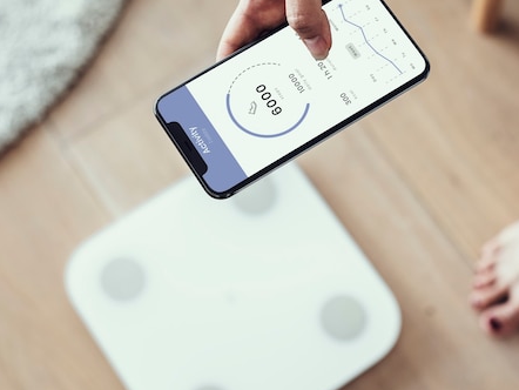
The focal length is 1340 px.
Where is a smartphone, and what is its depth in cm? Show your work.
Location: (289, 94)
Opposite edges: (179, 150), (406, 33)
Apparent size = sqrt((406 - 179)^2 + (150 - 33)^2) = 255 px
Real size: about 13.7 cm
Distance = focal length * real size / apparent size = 1340 * 13.7 / 255 = 72.0 cm
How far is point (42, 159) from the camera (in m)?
1.027
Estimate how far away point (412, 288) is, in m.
0.987
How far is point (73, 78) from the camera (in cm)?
103.8
